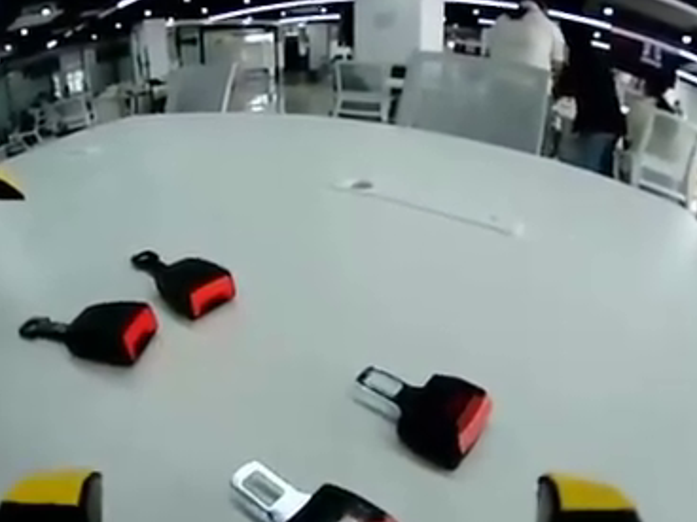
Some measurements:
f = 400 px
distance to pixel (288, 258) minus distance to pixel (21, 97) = -369.0 centimeters
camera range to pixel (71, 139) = 131.9 centimeters
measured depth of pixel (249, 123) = 119.5 centimeters
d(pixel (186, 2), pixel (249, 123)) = 668.2 centimeters
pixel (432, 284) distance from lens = 38.4 centimeters
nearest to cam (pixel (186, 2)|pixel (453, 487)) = Pixel (453, 487)
